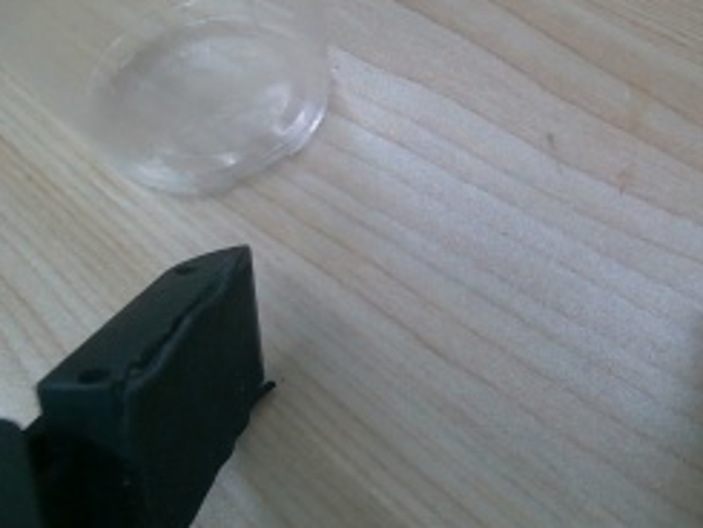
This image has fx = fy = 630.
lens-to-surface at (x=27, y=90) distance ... 0.141 meters
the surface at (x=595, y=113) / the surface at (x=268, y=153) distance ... 0.066 meters
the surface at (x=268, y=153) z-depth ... 0.125 meters
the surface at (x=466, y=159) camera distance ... 0.118 meters
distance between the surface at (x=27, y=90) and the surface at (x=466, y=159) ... 0.094 meters
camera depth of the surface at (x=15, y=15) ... 0.153 meters
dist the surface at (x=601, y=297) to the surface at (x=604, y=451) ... 0.026 meters
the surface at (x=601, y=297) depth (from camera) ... 0.102 meters
